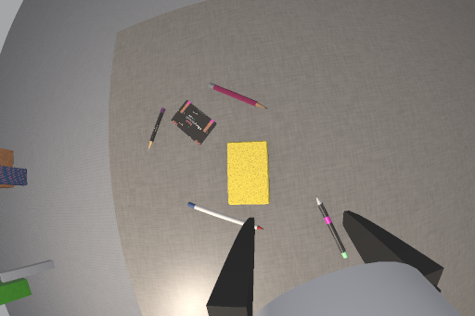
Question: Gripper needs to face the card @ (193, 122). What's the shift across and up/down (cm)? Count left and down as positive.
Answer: [+16.3, -7.2]

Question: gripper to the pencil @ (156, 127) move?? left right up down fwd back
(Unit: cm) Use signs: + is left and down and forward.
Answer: [+24.3, -6.4, +26.4]

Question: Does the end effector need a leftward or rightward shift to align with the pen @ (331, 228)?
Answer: right

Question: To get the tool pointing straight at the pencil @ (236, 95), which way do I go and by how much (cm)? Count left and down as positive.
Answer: [+7.7, -12.2]

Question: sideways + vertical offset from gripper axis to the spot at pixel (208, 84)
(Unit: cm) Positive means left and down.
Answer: [+13.7, -14.9]

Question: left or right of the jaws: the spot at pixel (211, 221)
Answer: left

